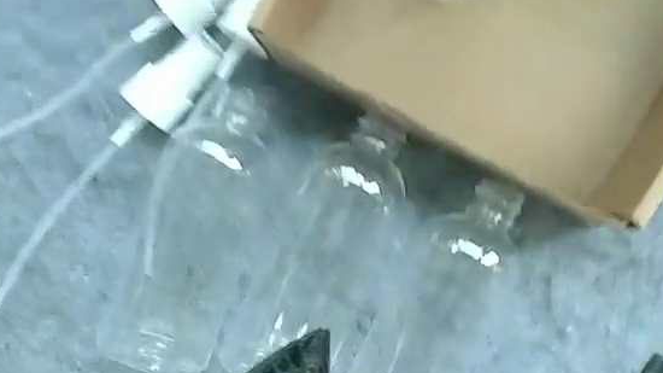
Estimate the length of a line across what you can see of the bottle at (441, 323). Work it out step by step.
Actual size ≈ 3.7 cm
Opposite edges: (397, 301), (478, 341)
Apparent size = √((478 - 397)² + (341 - 301)²) = 90 px
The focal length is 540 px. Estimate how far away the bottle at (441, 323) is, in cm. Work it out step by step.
Distance from the camera = focal length × actual size / apparent size = 540 × 3.7 / 90 = 22.2 cm
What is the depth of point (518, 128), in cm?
21.9
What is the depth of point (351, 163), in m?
0.20
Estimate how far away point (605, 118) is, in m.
0.22
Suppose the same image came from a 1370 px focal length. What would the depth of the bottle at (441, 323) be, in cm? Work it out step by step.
Distance from the camera = focal length × actual size / apparent size = 1370 × 3.7 / 90 = 56.3 cm
